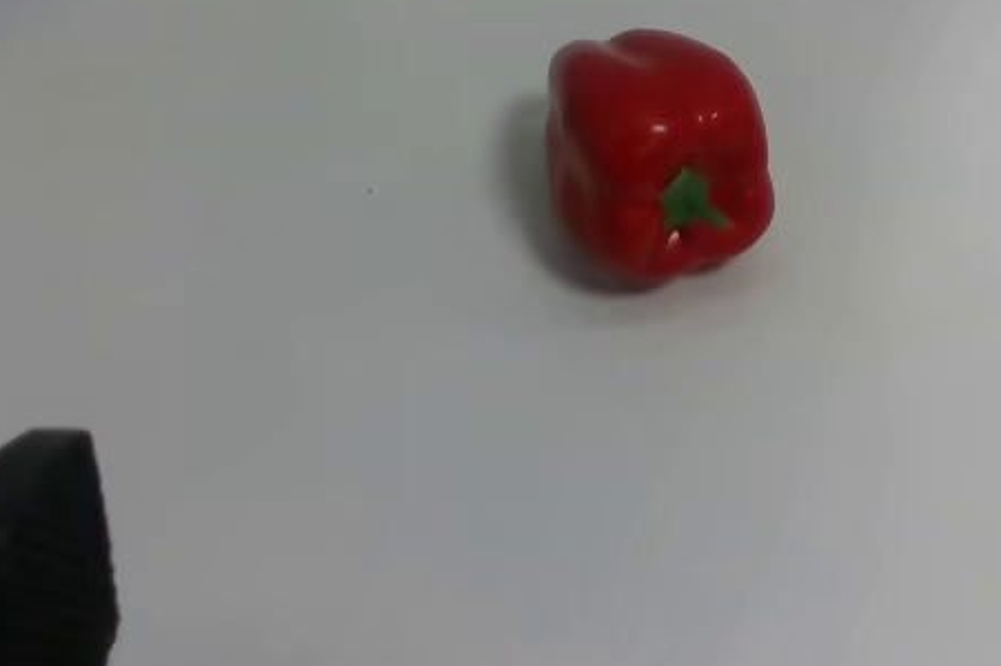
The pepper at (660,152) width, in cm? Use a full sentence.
The physical width of the pepper at (660,152) comes out to 7.3 cm.
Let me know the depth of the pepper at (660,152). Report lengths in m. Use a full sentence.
Looking through the camera, the pepper at (660,152) is about 0.413 m away.
